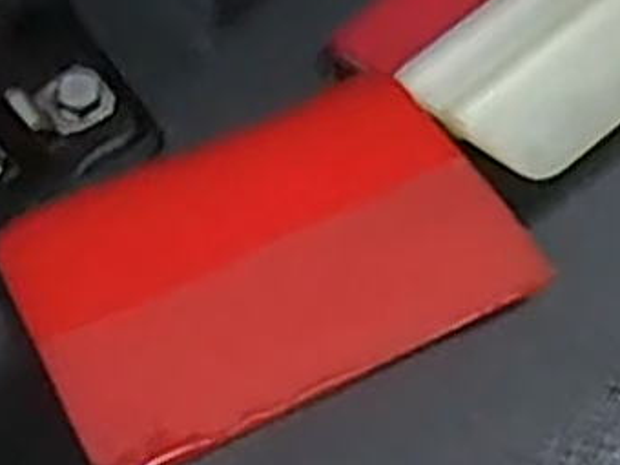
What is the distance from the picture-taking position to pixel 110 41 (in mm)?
315

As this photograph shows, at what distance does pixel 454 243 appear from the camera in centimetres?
27.4

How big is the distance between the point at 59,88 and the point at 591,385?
5.64 inches

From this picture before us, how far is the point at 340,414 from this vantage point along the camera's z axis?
0.26 m

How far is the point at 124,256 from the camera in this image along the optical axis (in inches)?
11.19

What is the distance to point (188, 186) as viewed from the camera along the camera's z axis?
0.30 metres

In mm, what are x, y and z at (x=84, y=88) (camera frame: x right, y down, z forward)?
(-54, -35, 310)

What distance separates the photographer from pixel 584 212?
284 millimetres

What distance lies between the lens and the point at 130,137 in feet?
1.02

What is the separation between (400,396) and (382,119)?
7.2 centimetres

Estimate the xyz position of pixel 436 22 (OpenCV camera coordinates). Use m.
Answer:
(0.032, -0.053, 0.322)

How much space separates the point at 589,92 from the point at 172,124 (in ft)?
0.33

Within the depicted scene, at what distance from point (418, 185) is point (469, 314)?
0.04m

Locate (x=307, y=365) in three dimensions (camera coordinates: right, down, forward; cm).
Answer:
(-0.1, 2.7, 26.2)

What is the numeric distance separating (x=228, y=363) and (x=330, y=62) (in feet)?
0.30

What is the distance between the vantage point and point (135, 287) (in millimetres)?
278

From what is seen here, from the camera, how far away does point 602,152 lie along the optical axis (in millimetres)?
291

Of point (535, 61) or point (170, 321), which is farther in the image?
point (535, 61)

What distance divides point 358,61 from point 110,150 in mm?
64

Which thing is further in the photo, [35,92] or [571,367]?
[35,92]

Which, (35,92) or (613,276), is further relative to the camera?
(35,92)
